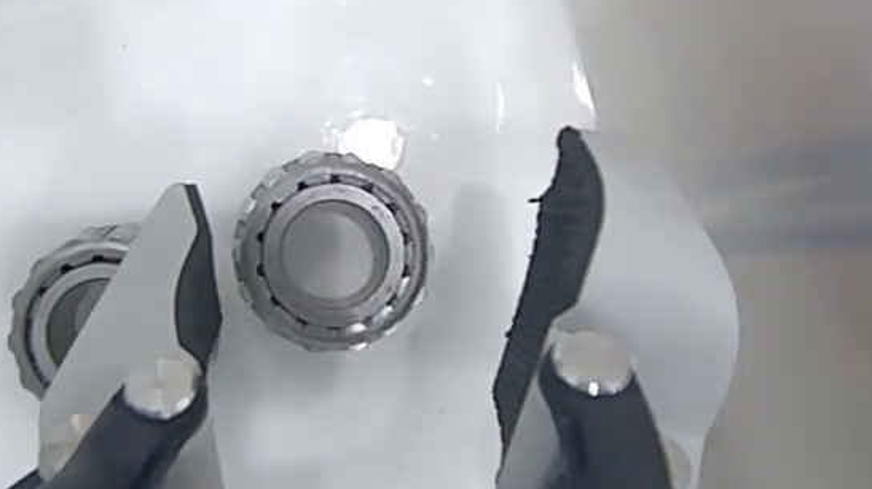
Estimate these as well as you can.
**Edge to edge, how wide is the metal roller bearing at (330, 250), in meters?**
0.036 m.

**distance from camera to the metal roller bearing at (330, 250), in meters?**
0.141 m.

